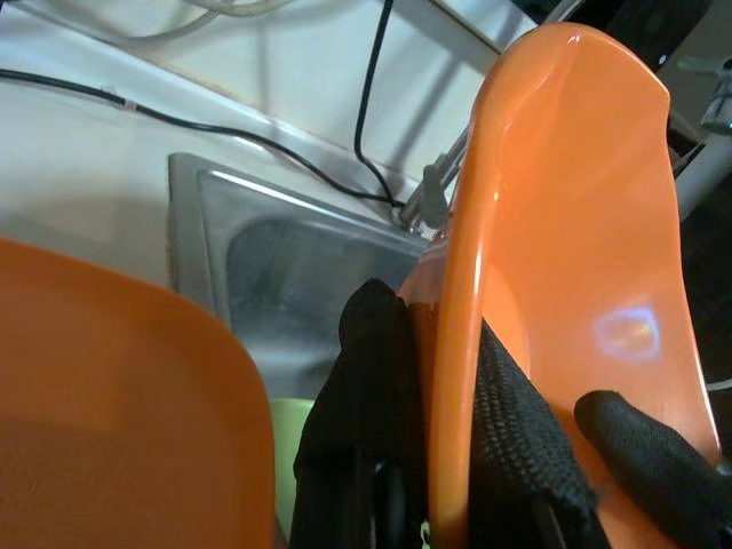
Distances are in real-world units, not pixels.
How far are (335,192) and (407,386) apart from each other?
1.475 ft

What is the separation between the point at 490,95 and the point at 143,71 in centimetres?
40.9

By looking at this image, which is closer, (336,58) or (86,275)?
(86,275)

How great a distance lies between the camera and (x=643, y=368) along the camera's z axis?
200 mm

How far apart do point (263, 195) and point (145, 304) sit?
204mm

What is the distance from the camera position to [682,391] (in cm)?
19.8

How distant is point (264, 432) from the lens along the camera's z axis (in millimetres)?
196

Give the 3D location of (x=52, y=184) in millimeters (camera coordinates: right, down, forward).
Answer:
(-191, -57, 275)

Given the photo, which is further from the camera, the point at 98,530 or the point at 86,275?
the point at 86,275

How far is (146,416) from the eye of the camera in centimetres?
18.3

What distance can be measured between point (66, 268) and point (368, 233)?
0.295m

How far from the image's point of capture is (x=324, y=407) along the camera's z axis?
2.58 inches

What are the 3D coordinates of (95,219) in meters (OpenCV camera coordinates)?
(-0.163, -0.036, 0.273)

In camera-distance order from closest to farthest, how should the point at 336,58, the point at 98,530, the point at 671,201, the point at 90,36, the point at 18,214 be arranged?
1. the point at 98,530
2. the point at 671,201
3. the point at 18,214
4. the point at 90,36
5. the point at 336,58

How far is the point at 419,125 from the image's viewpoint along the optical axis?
525 mm

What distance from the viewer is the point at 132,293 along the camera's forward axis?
217 millimetres

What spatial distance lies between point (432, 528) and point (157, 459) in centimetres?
14.9

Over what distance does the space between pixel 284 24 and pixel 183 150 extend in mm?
147

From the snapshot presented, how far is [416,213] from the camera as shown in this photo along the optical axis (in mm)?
497

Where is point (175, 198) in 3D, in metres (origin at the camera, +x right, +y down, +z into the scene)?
(-0.138, -0.057, 0.328)

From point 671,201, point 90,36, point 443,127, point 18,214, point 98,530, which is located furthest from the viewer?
point 443,127

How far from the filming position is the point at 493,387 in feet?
0.202
